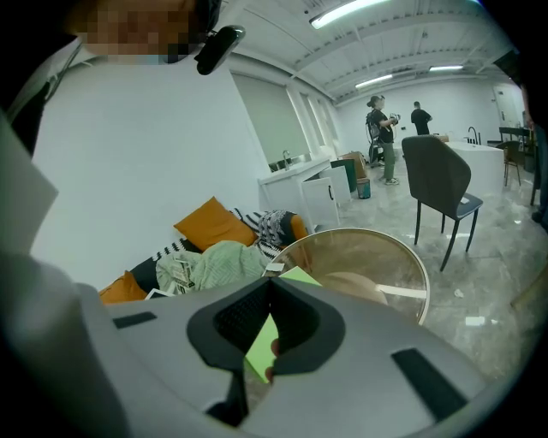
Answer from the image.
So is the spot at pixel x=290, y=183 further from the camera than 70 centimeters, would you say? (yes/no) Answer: Yes.
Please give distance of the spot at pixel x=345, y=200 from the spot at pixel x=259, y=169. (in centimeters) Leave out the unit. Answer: 110.0
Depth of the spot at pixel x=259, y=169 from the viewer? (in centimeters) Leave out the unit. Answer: 143.5
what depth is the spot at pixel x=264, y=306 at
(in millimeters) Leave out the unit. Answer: 95
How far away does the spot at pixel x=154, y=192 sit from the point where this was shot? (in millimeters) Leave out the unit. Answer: 753
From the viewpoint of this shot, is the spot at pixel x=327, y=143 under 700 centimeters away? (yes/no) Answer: Yes.
